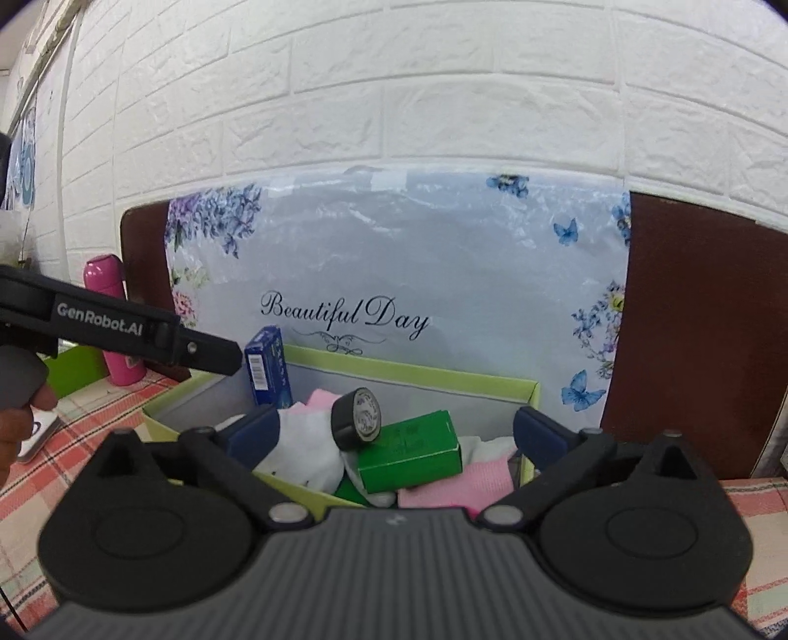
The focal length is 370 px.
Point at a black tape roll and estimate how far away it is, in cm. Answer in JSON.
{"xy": [357, 418], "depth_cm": 22.8}
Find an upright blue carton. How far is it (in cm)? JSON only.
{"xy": [266, 367], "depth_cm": 31.1}
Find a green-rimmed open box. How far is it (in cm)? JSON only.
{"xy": [424, 374], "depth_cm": 30.6}
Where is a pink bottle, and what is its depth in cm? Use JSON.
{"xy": [103, 276], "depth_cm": 39.6}
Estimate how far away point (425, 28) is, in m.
0.24
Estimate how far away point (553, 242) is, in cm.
24.6
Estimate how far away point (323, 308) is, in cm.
33.1
